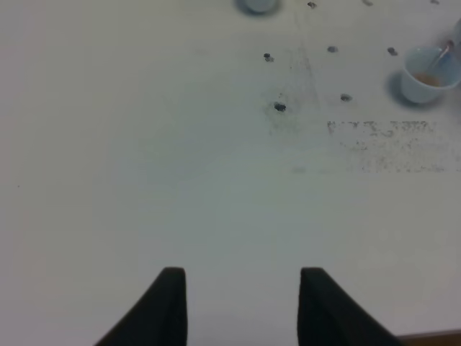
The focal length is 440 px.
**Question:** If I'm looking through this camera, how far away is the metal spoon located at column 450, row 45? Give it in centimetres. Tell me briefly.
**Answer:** That's 43.9 centimetres.

